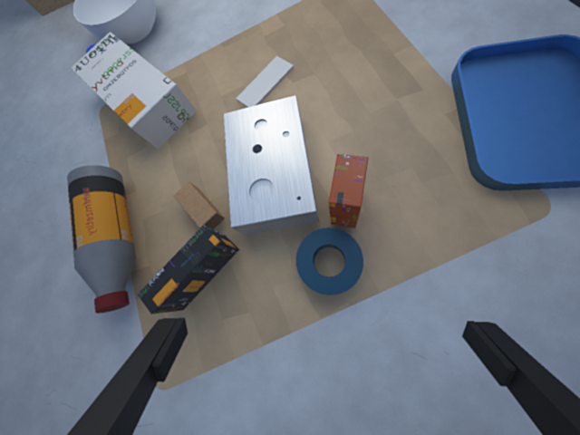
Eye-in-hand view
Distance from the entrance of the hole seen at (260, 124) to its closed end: 0.4 cm
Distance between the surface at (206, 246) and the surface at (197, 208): 6.6 cm
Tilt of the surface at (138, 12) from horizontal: 84°
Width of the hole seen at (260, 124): 1.6 cm
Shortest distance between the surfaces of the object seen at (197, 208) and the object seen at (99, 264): 6.4 cm
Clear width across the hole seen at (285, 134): 0.9 cm
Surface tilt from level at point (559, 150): 0°
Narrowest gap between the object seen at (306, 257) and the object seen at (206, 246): 7.0 cm
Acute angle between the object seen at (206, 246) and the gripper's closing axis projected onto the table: 47°
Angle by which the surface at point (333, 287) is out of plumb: 90°
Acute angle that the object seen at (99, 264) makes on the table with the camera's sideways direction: 69°
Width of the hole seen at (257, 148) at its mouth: 1.2 cm
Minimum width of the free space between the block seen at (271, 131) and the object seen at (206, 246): 1.5 cm
